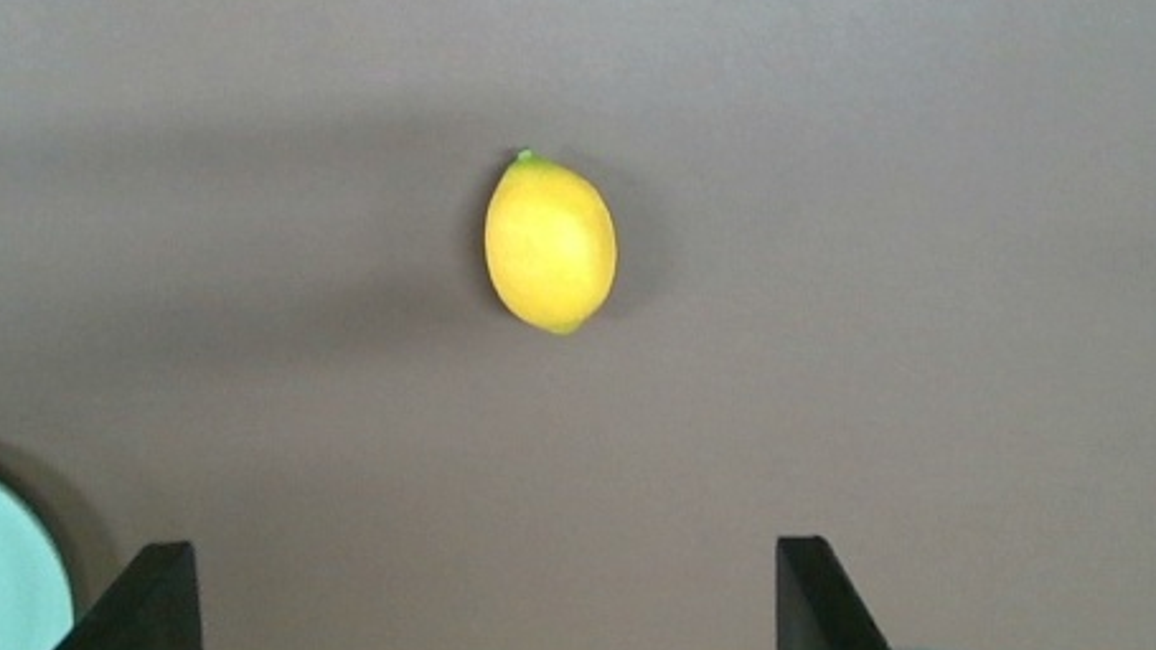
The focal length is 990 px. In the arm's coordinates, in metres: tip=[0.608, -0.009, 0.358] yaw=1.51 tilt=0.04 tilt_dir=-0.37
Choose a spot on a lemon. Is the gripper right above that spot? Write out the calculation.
Lemon: pixel (552, 234)
Where the gripper would land: (533, 223)
Gap right in the picture: about 0.009 m
Gap up in the picture: about -0.005 m
Picture right, in the arm's axes = (cos(yaw), sin(yaw)) = (cos(1.51), sin(1.51)) = (0.061, 0.998)
Picture up, in the arm's axes = (-sin(yaw), cos(yaw)) = (-0.998, 0.061)
Move = gap right * picture right + gap up * picture up = 0.009 * (0.061, 0.998) + (-0.005) * (-0.998, 0.061) = (0.006, 0.009) m
Target = tip + move = (0.608, -0.009) + (0.006, 0.009) = (0.614, 0.000) m
Distance to move = sqrt(0.006^2 + 0.009^2) = 0.011 m
Lined up (within 0.02 m)? 0.011 < 0.02, so yes
